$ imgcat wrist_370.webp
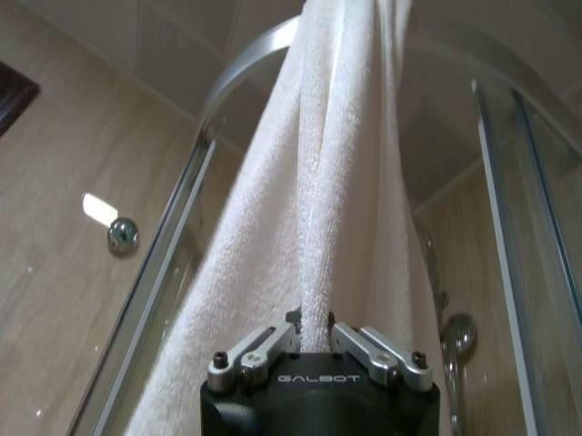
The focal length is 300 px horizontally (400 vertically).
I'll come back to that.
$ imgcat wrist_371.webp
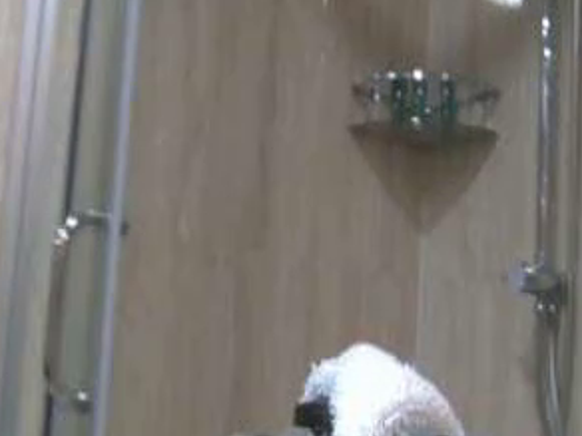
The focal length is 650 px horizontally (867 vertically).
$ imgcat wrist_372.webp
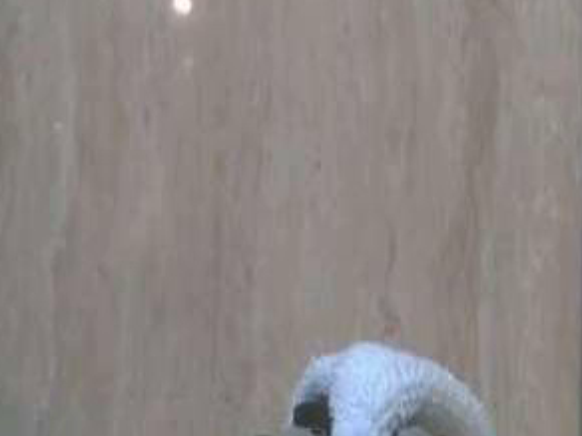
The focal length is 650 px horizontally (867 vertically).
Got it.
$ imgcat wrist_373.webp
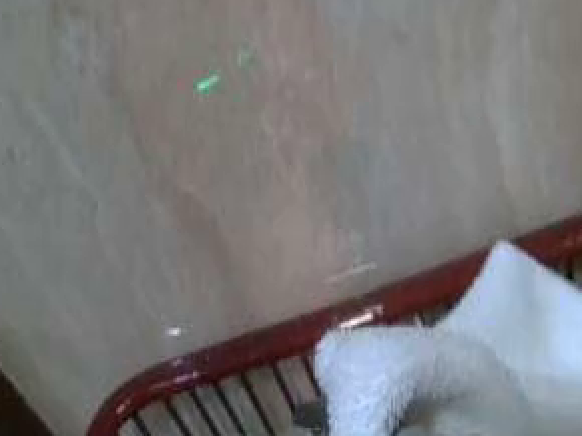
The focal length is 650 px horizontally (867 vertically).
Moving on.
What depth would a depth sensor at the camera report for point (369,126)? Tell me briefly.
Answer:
Looks like 32.9 centimeters.
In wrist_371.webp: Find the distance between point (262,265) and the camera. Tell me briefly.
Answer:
Somewhere near 127.1 centimeters.
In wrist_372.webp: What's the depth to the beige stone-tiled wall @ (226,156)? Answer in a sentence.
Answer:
Its depth is about 42.5 centimeters.
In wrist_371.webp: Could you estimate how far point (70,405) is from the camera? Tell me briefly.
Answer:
67.5 centimeters from the camera.
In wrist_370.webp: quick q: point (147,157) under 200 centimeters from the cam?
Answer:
yes
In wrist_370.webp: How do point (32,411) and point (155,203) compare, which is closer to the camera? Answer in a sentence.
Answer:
Point (32,411) is nearer.
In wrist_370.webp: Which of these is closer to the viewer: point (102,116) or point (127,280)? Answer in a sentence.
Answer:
That would be point (127,280).
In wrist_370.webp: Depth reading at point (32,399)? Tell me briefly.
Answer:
Close to 72.4 centimeters.
